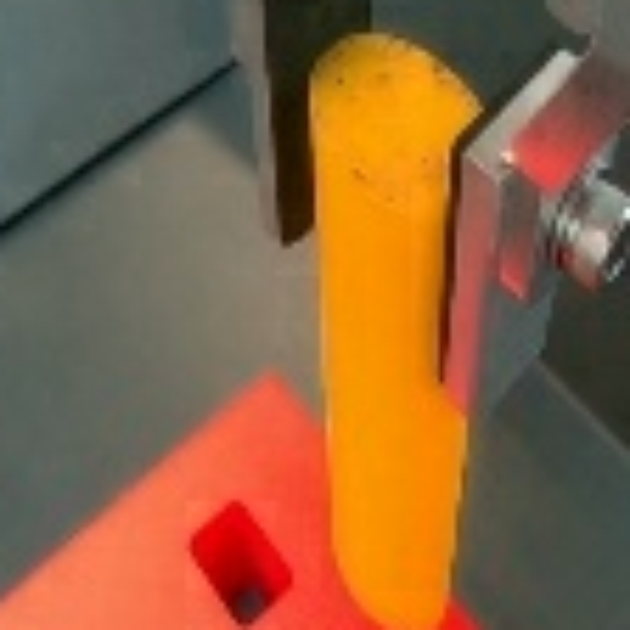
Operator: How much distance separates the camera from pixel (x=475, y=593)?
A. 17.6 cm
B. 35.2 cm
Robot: B
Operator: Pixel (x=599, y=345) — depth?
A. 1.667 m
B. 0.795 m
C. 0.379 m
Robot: C
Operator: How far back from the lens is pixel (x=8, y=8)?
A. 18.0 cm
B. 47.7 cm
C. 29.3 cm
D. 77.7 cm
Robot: B
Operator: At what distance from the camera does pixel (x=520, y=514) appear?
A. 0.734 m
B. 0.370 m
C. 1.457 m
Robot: B
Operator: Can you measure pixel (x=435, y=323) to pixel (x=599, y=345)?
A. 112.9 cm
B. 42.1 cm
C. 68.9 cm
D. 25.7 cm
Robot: D
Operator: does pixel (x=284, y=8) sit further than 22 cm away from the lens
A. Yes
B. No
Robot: B
